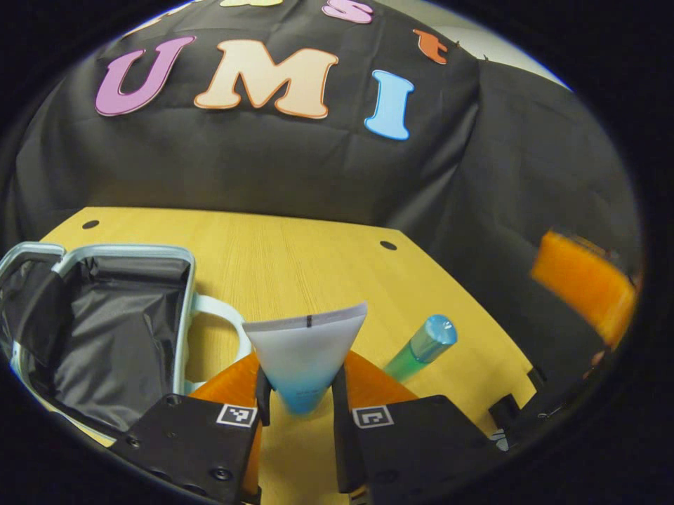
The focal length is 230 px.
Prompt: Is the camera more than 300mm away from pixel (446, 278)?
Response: Yes

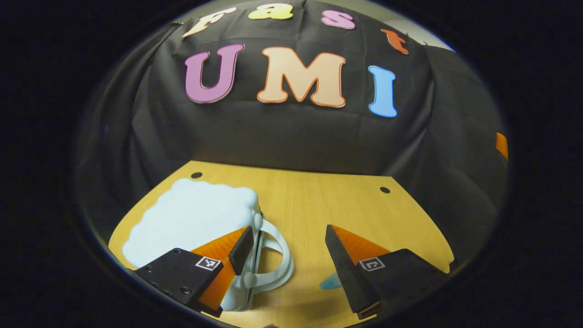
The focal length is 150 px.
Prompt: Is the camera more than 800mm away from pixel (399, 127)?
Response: No

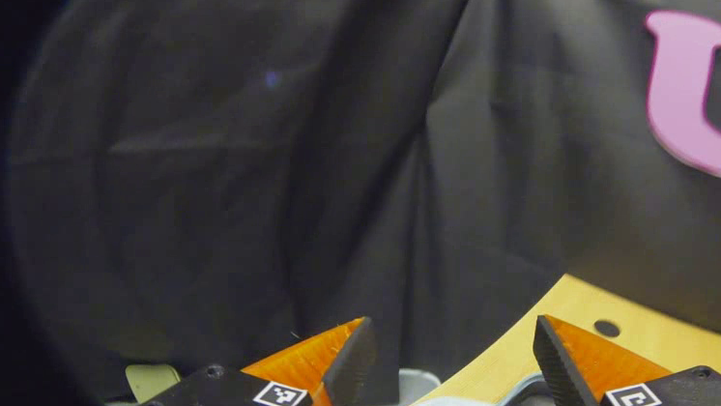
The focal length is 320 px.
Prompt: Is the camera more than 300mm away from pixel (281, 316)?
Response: Yes

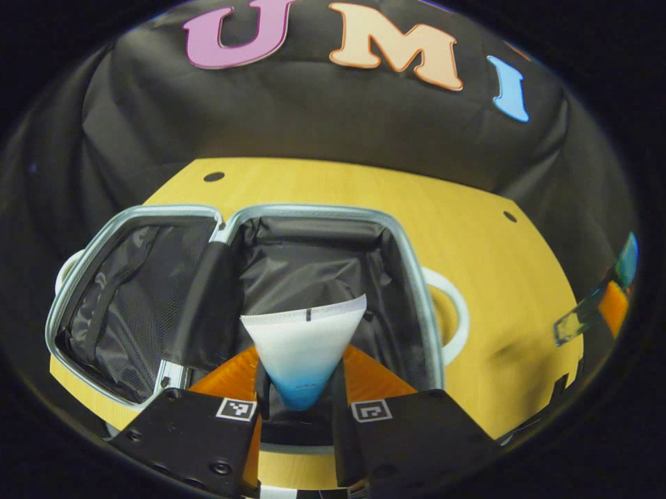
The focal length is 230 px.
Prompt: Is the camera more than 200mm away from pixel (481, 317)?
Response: Yes

